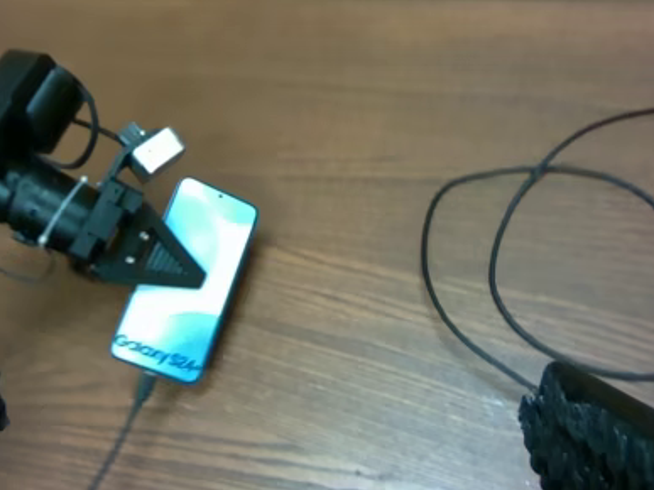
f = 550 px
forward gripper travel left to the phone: 0.279 metres
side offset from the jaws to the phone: 0.080 metres to the left
